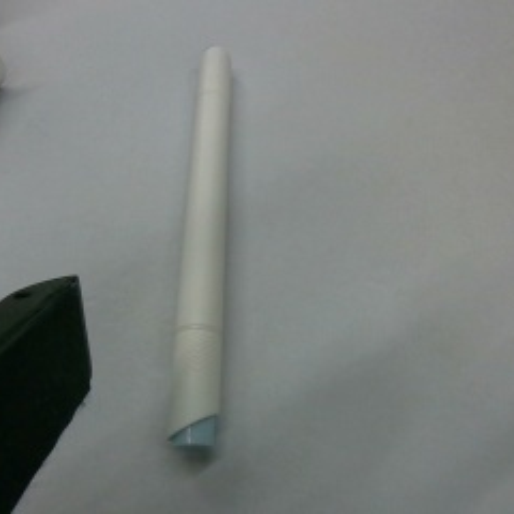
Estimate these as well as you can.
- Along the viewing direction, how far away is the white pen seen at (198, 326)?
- Approximately 0.124 m
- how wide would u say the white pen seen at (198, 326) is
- Approximately 0.012 m
